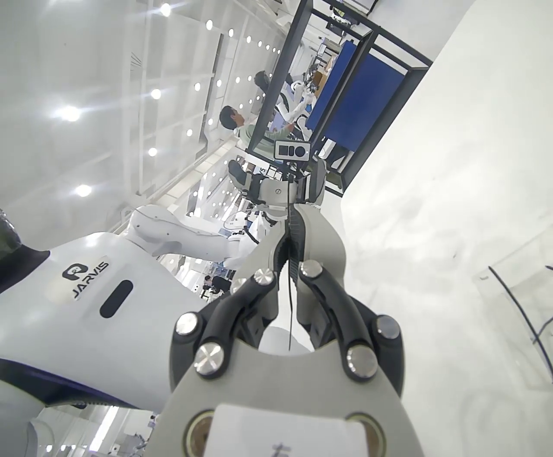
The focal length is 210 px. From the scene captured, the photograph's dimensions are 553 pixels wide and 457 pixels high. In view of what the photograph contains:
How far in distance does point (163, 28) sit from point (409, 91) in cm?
469.6

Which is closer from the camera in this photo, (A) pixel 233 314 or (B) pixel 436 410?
(A) pixel 233 314

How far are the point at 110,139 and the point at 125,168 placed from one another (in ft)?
2.275

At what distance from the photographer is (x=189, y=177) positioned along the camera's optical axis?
5.822m

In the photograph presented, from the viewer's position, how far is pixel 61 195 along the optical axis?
3.214 metres

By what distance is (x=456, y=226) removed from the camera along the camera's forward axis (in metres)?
0.258

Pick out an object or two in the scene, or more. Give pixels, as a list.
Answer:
- thin black zip tie [291, 320]

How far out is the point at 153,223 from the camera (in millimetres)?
523

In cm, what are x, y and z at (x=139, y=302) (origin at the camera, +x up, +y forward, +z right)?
(-15.1, 36.1, -25.7)

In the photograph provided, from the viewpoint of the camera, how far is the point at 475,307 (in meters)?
0.198

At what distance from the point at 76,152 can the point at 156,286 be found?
438.1 cm

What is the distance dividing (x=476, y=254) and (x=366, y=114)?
153.5 centimetres

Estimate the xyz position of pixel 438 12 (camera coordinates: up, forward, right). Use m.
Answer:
(2.258, 2.043, 1.716)

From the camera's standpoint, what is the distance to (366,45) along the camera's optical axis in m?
0.947

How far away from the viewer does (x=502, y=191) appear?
21.9 cm

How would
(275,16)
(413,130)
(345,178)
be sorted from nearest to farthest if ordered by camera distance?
(413,130), (345,178), (275,16)

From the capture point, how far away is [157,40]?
3.551 m

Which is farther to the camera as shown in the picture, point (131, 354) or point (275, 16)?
point (275, 16)
